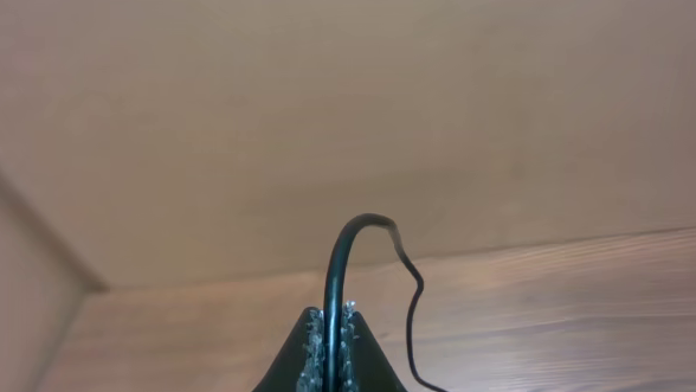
How far away from the viewer does point 490,88 sit?
[a] 356 mm
[b] 533 mm
-> [b] 533 mm
Camera distance of point 6,297?
[a] 661 mm
[b] 324 mm
[c] 1347 mm
[d] 2744 mm
-> [a] 661 mm
Report the depth value at point 44,322.
[a] 732 mm
[b] 384 mm
-> [a] 732 mm
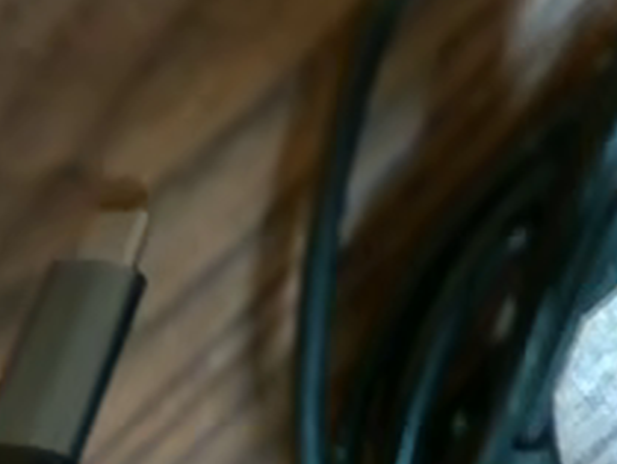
How far away from the viewer does point 414,101 sit?
[a] 63 mm
[b] 21 mm
[c] 111 mm
[d] 36 mm
-> [c] 111 mm
Camera distance of point 113,255?
[a] 228 mm
[b] 55 mm
[c] 112 mm
[d] 27 mm
-> [c] 112 mm
Report the depth value at point 367,424.
[a] 121 mm
[b] 185 mm
-> [a] 121 mm
